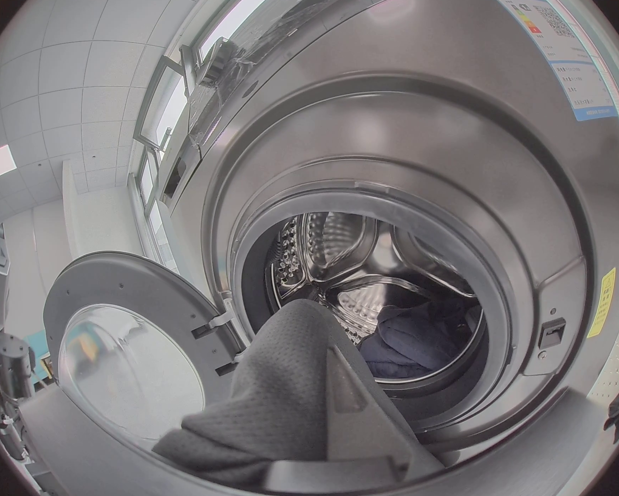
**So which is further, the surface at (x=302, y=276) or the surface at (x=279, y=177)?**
surface at (x=302, y=276)

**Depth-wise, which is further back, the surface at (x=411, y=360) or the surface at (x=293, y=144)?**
surface at (x=411, y=360)

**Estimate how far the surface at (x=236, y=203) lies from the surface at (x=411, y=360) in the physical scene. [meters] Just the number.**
0.362

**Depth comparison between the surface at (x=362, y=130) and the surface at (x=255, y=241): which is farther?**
surface at (x=255, y=241)

